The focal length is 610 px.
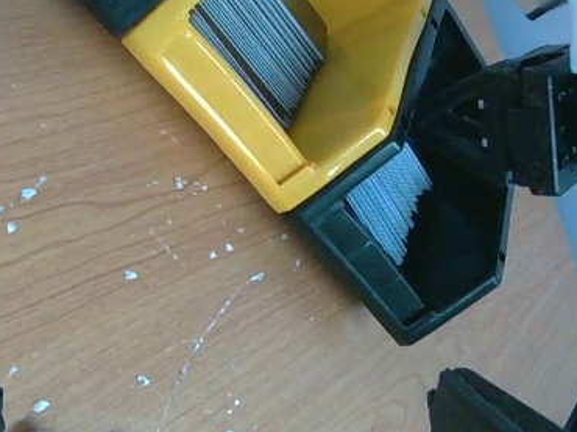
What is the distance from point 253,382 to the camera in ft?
1.040

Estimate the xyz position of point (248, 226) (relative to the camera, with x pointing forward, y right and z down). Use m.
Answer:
(0.337, -0.022, 0.006)

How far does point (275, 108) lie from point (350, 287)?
11.0cm

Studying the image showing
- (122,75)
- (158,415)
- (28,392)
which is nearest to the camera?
(28,392)

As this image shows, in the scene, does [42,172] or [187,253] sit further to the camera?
[187,253]

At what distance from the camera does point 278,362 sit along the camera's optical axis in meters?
0.333

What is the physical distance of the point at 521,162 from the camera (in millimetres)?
322

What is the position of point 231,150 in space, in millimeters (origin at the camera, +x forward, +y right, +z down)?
(301, -28, -33)

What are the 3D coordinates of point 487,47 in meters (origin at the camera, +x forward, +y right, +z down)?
(0.648, 0.202, -0.173)

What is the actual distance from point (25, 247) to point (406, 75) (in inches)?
8.64

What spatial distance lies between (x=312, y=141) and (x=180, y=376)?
140mm

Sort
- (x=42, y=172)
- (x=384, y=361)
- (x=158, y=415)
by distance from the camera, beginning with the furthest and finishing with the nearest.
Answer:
1. (x=384, y=361)
2. (x=158, y=415)
3. (x=42, y=172)

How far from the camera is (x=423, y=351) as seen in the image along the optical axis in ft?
1.450

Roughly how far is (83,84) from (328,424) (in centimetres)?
22.7

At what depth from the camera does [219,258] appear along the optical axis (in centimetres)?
31.6

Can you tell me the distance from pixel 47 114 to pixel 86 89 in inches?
1.00

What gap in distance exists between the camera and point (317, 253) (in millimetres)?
375

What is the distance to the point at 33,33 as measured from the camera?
258 millimetres

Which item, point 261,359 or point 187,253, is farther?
point 261,359

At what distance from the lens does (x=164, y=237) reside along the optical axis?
0.292m

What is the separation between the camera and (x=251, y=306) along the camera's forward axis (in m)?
0.326

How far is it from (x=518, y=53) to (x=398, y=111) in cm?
44.7

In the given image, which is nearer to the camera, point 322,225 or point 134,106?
point 134,106
